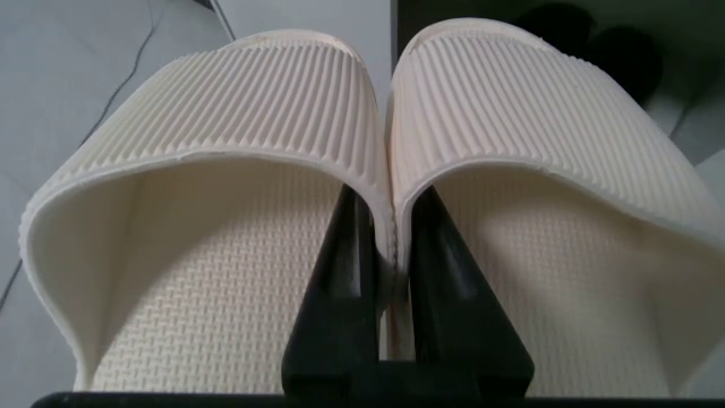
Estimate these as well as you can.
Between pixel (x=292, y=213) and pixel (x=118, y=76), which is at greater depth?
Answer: pixel (x=118, y=76)
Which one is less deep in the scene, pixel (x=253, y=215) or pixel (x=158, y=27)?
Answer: pixel (x=253, y=215)
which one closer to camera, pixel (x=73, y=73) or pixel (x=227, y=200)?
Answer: pixel (x=227, y=200)
